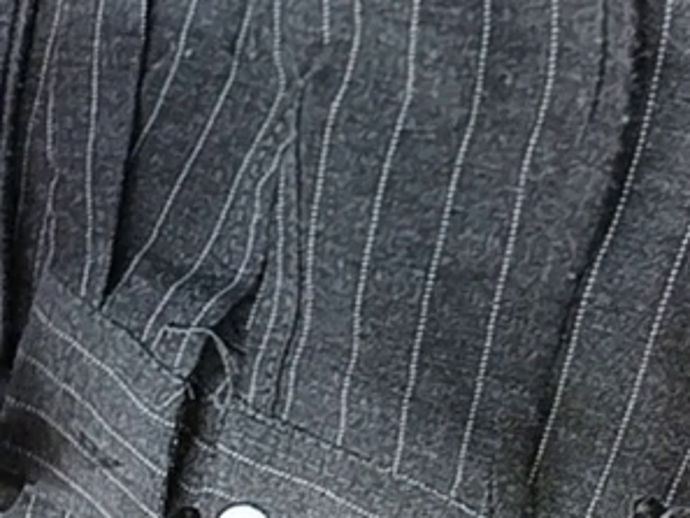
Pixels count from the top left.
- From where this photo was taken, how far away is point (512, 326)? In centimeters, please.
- about 12.4 centimeters
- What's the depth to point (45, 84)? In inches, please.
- about 6.6 inches
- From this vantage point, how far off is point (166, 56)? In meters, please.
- about 0.150 meters
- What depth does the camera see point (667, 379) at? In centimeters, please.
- about 11.4 centimeters
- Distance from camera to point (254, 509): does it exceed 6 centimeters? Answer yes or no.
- yes
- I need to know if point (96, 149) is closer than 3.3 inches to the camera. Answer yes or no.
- no
